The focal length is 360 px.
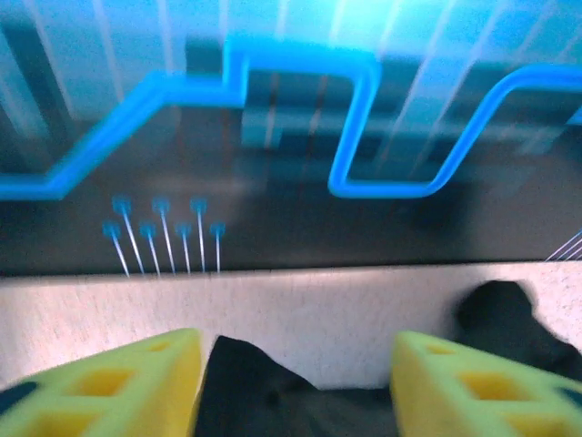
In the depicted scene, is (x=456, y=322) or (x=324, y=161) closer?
(x=324, y=161)

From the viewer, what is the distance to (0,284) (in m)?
0.403

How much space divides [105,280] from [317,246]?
26.1cm

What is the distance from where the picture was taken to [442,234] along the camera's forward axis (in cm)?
45.3

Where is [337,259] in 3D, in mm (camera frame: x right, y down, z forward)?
(62, 55, 469)

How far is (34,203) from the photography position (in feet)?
1.075

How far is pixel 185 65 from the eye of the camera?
246mm

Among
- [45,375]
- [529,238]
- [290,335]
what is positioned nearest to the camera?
[45,375]

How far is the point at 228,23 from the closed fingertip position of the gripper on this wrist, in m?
0.214

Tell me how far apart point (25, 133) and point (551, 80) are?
426 millimetres

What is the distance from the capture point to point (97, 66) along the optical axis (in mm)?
238

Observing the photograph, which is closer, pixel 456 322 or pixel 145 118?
pixel 145 118

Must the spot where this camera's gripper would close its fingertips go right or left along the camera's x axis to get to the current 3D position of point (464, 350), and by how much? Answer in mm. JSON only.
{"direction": "right", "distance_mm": 37}

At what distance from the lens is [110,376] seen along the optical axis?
7.2cm

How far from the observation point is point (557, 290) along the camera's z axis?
51.1 centimetres

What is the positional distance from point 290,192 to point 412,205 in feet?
0.471

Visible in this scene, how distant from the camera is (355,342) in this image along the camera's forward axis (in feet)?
1.380

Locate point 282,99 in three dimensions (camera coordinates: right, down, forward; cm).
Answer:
(-0.7, -9.2, 27.6)

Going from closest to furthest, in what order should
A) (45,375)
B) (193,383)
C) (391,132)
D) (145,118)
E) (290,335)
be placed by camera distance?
(45,375) → (193,383) → (145,118) → (391,132) → (290,335)

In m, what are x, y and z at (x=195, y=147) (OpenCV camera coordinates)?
(-0.082, -0.060, 0.302)

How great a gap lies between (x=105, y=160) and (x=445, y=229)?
0.388 metres

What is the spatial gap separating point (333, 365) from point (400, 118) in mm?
274

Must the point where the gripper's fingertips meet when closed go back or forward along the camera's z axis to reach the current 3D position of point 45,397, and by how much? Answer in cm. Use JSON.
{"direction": "back", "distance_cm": 3.3}

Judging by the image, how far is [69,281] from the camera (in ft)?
1.366

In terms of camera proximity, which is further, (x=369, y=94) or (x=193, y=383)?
(x=369, y=94)

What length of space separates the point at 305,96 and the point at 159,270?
0.938 feet

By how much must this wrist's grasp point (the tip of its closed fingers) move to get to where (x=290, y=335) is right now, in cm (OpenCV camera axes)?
(-0.2, 10.3, 32.2)
